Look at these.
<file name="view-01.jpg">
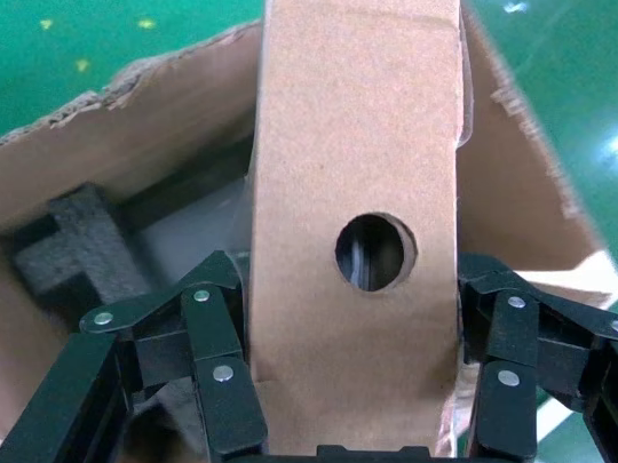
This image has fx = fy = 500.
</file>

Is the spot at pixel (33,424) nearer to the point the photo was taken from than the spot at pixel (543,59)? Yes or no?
yes
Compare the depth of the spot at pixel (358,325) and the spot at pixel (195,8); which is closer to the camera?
spot at pixel (358,325)
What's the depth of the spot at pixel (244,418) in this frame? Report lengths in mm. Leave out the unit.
82
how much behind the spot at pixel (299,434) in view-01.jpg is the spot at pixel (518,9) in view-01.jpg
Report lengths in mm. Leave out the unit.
358
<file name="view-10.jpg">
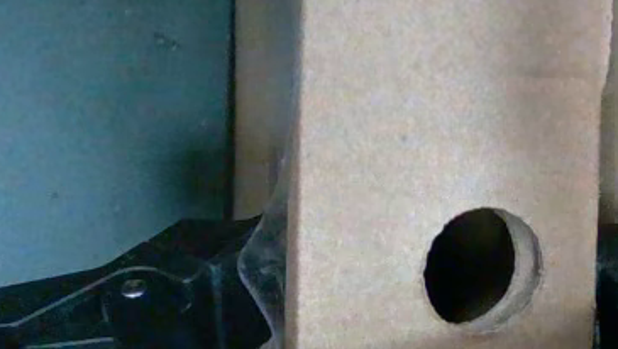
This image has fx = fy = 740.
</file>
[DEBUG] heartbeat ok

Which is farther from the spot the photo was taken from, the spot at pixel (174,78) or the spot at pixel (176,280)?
spot at pixel (174,78)
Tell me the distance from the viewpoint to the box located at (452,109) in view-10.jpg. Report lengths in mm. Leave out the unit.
110
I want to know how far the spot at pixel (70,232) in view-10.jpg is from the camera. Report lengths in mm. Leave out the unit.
233
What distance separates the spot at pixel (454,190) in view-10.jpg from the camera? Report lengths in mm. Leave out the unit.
110
